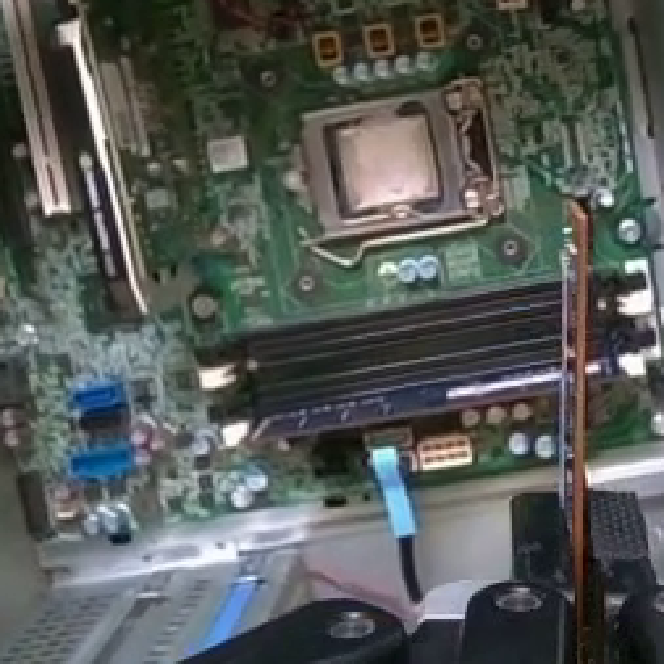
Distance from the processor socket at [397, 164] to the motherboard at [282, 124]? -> about 0.045 metres
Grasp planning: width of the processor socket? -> about 0.067 metres
